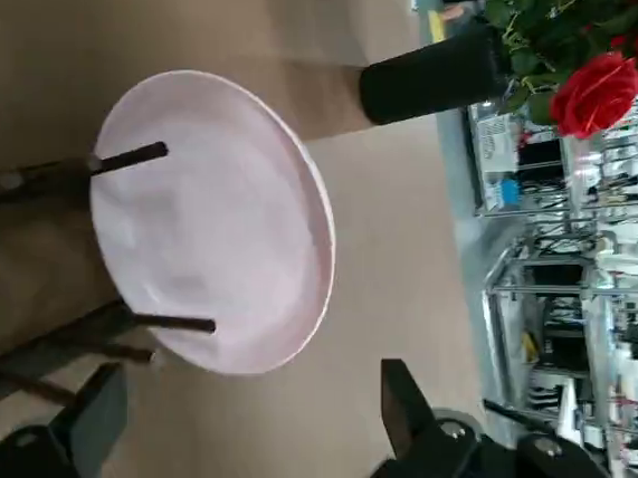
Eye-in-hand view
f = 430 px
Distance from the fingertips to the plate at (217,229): 4.7 inches.
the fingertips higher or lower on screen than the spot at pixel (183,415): Higher.
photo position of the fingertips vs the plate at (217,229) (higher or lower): Lower.
